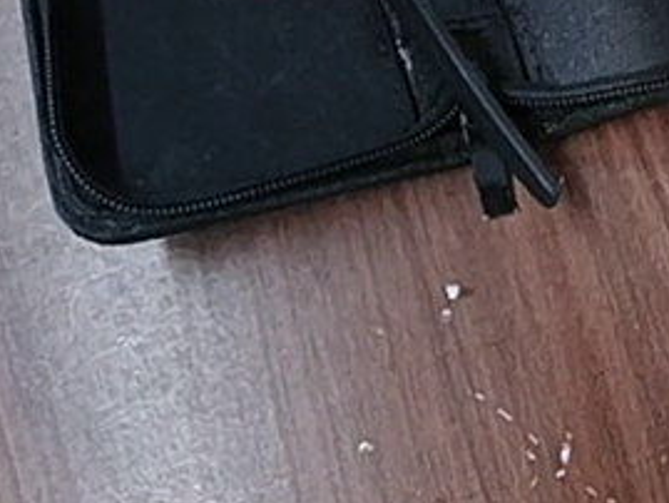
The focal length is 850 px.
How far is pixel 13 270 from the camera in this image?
23.0 cm

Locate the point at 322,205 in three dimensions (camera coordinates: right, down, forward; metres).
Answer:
(-0.003, -0.012, 0.217)

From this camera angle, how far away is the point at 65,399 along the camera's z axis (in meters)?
0.22

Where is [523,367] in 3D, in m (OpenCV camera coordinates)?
(0.047, 0.028, 0.203)

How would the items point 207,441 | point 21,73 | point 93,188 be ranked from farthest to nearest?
point 21,73, point 207,441, point 93,188

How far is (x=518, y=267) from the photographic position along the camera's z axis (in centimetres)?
20.6

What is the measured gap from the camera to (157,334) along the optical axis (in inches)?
8.65

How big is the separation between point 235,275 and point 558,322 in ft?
0.27

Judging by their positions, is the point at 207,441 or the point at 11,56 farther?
the point at 11,56

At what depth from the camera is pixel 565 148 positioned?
0.21 meters

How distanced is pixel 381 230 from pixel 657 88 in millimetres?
77

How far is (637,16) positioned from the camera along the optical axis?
19.6 centimetres

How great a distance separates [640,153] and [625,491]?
0.09 m

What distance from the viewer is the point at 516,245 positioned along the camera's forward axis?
207 mm

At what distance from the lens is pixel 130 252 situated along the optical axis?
0.22 m

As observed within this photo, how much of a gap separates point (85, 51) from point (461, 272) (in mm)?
108

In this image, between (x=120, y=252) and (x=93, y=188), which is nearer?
(x=93, y=188)

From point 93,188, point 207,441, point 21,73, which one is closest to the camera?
point 93,188

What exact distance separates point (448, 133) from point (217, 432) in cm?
9.6

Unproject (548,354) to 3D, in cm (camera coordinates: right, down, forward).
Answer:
(5.3, 2.5, 20.2)

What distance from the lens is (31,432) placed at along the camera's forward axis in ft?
0.73

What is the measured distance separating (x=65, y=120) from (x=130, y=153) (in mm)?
18
